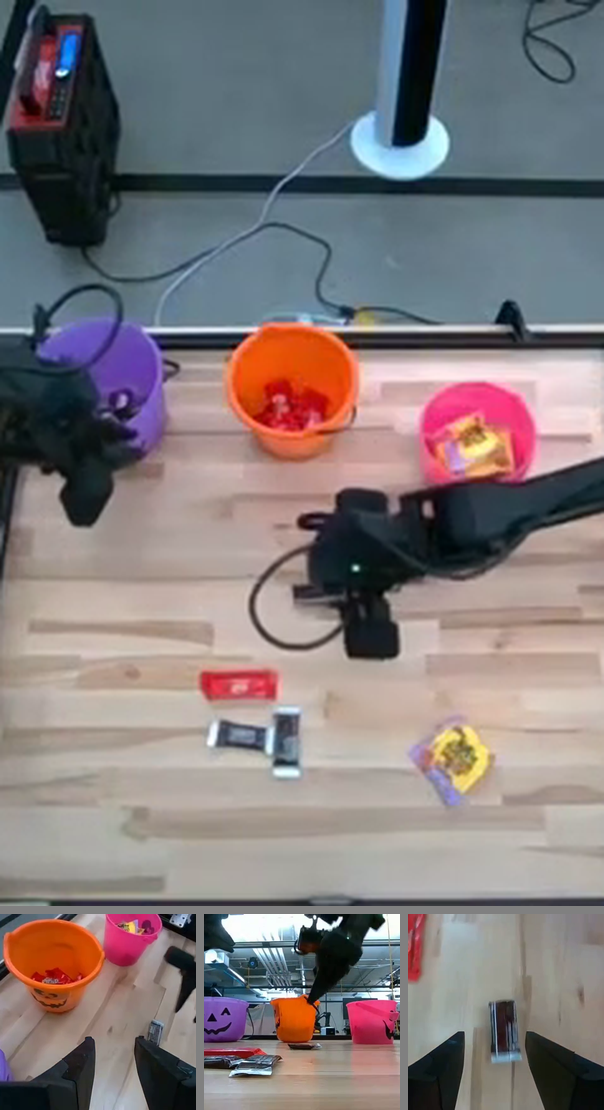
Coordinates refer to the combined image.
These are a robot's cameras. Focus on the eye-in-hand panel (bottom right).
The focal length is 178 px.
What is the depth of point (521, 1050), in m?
0.201
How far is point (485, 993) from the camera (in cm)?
20.9
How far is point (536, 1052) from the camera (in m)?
0.090
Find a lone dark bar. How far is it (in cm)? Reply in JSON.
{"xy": [505, 1029], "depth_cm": 19.6}
